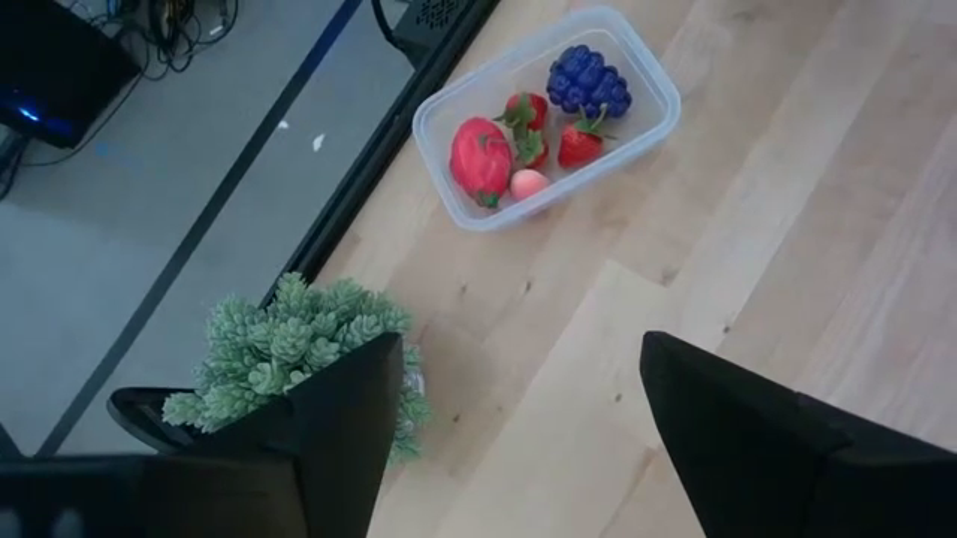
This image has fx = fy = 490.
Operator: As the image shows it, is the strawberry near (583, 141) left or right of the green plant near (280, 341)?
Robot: right
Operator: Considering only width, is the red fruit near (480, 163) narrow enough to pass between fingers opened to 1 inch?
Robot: no
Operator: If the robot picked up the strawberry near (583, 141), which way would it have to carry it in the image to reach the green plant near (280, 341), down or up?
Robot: down
